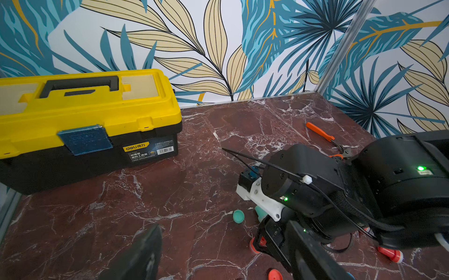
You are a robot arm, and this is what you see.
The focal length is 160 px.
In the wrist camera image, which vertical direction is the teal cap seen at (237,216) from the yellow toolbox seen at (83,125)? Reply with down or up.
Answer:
down
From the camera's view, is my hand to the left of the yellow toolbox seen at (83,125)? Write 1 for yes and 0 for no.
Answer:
0
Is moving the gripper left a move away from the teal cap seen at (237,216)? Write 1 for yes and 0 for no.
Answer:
1
